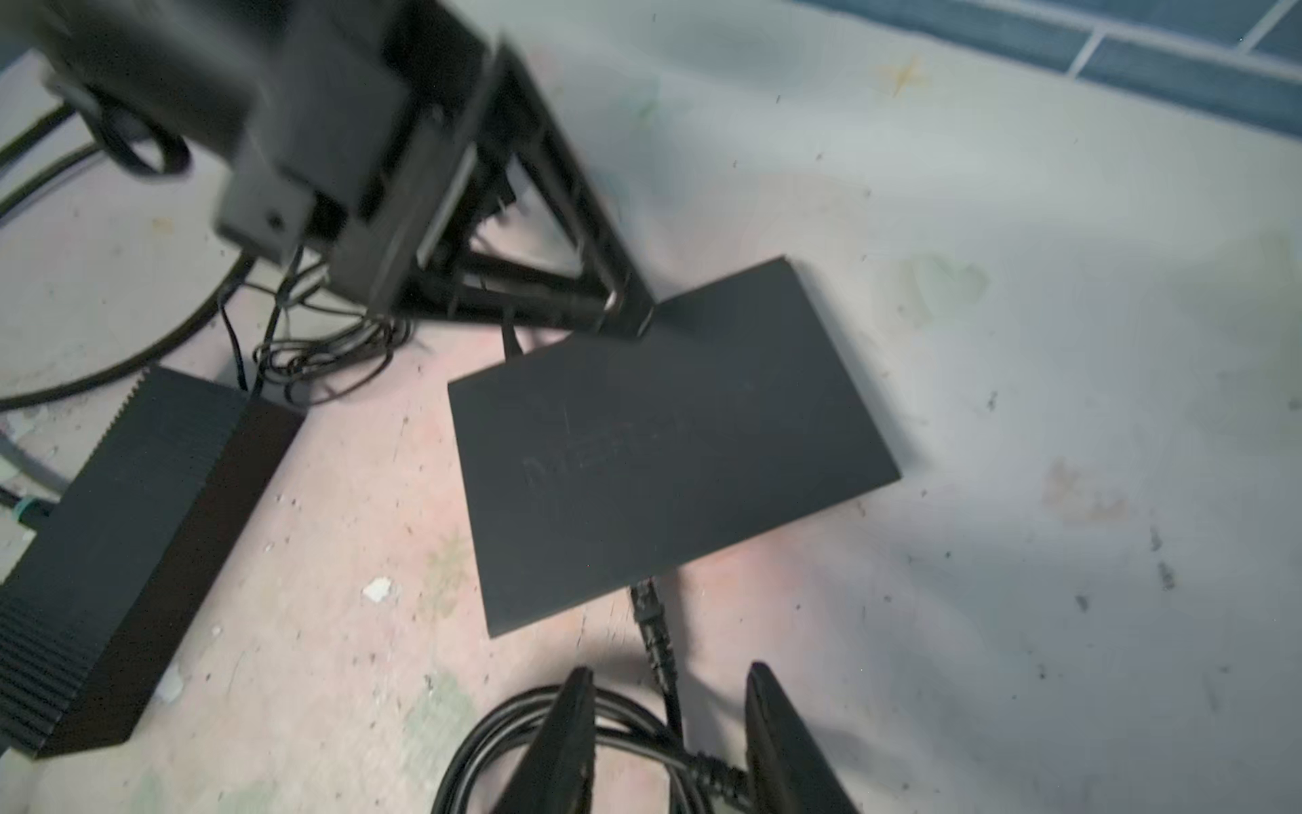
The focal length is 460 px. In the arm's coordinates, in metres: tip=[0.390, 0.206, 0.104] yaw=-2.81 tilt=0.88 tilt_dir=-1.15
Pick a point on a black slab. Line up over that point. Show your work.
Black slab: at (639, 453)
Where the gripper would land: (683, 663)
Error right in the image ≈ -0.012 m
Error up in the image ≈ 0.070 m
Image right, in the arm's axes = (cos(yaw), sin(yaw)) = (cos(-2.81), sin(-2.81)) = (-0.946, -0.326)
Image up, in the arm's axes = (-sin(yaw), cos(yaw)) = (0.326, -0.946)
Move = error right * image right + error up * image up = -0.012 * (-0.946, -0.326) + 0.070 * (0.326, -0.946) = (0.034, -0.062) m
Goal = tip + move = (0.390, 0.206) + (0.034, -0.062) = (0.424, 0.144) m
Length of the move = sqrt(0.034^2 + (-0.062)^2) = 0.071 m
Lined up before moving (within 0.02 m)? 0.071 >= 0.02, so no
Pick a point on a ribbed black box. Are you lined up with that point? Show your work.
Ribbed black box: at (124, 561)
Where the gripper would land: (683, 663)
Error right in the image ≈ -0.226 m
Error up in the image ≈ 0.039 m
Image right, in the arm's axes = (cos(yaw), sin(yaw)) = (cos(-2.81), sin(-2.81)) = (-0.946, -0.326)
Image up, in the arm's axes = (-sin(yaw), cos(yaw)) = (0.326, -0.946)
Move = error right * image right + error up * image up = -0.226 * (-0.946, -0.326) + 0.039 * (0.326, -0.946) = (0.227, 0.037) m
Goal = tip + move = (0.390, 0.206) + (0.227, 0.037) = (0.617, 0.243) m
Length of the move = sqrt(0.227^2 + 0.037^2) = 0.230 m
Lined up (within 0.02 m)? 0.230 >= 0.02, so no
